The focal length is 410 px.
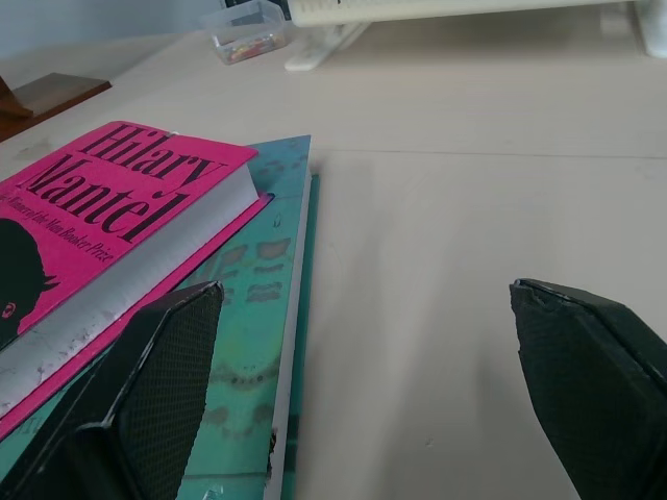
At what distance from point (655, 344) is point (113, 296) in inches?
6.88

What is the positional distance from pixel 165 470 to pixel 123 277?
0.394ft

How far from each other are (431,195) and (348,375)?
0.13 meters

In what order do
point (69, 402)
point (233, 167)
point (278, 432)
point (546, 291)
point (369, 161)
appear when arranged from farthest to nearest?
1. point (369, 161)
2. point (233, 167)
3. point (278, 432)
4. point (546, 291)
5. point (69, 402)

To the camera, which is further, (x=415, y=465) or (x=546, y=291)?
(x=415, y=465)

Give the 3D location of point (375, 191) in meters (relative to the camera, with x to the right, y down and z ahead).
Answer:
(0.030, -0.036, 0.262)

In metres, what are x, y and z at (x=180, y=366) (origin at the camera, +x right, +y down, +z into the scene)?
(-0.027, 0.022, 0.075)

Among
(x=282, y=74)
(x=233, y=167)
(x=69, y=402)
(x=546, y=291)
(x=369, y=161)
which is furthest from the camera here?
(x=282, y=74)

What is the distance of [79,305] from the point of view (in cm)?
15.7

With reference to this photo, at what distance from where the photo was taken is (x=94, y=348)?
16.5cm

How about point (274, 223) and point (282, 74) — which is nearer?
point (274, 223)

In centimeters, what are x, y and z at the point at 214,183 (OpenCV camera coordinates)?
(-5.4, -3.0, 19.3)

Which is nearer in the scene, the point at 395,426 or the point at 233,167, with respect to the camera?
the point at 395,426

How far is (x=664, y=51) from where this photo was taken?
1.081ft

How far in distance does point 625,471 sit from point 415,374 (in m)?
0.10

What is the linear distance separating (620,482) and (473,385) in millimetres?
95

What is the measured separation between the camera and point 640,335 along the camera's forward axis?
66mm

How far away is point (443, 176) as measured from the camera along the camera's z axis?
260 millimetres

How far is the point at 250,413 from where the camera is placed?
135 millimetres

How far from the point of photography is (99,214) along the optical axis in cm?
19.6

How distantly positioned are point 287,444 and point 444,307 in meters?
0.09

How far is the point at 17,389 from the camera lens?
5.79 inches

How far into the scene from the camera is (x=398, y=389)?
0.528 ft
